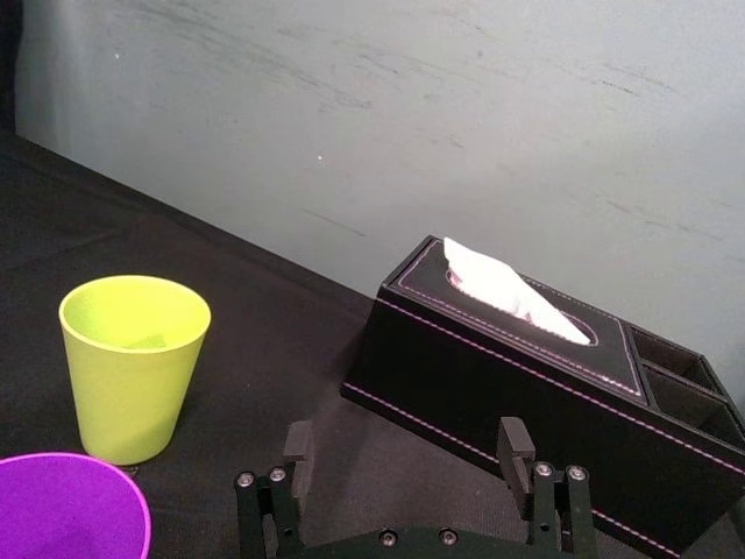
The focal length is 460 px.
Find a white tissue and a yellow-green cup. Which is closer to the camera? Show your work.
White tissue: pixel (484, 278), depth ≈ 32.1 cm
Yellow-green cup: pixel (133, 328), depth ≈ 24.7 cm
Compare the depths: 24.7 < 32.1
Answer: yellow-green cup
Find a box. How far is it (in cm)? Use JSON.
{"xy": [630, 407], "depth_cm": 25.6}
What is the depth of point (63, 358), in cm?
28.2
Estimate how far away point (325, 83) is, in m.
0.66
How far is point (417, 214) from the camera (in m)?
0.69
